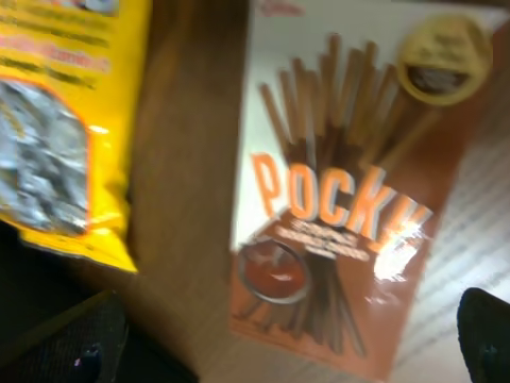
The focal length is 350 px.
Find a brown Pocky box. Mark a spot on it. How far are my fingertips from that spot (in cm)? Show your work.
Where the fingertips would meet: pixel (285, 316), depth ≈ 9.5 cm
Brown Pocky box: pixel (370, 68), depth ≈ 10.7 cm
Ahead = object depth − fingertip depth = 10.7 − 9.5 = 1.2 cm
Right of the fingertips ≈ 2.7 cm
Down from the fingertips ≈ -7.3 cm
Total distance = √(ahead² + right² + down²) = √(1.2² + 2.7² + (-7.3)²) = 7.9 cm
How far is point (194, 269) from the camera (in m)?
0.188
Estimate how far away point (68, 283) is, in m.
0.211
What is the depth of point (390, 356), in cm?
14.4
